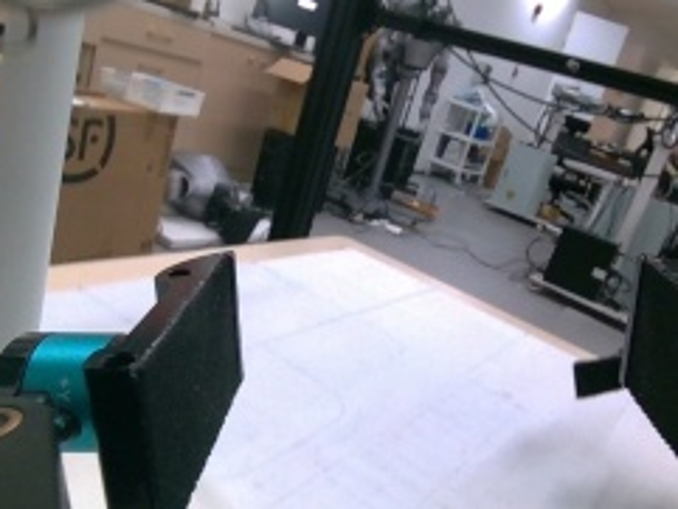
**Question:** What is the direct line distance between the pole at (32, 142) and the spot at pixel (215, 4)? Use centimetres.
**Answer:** 360.7 cm

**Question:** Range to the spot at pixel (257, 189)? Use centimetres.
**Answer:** 318.3 cm

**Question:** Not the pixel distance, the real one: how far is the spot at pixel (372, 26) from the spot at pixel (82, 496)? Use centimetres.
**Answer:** 133.6 cm

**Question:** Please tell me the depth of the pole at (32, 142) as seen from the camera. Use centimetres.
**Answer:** 18.0 cm

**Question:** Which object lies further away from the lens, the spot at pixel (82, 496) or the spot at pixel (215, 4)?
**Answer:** the spot at pixel (215, 4)

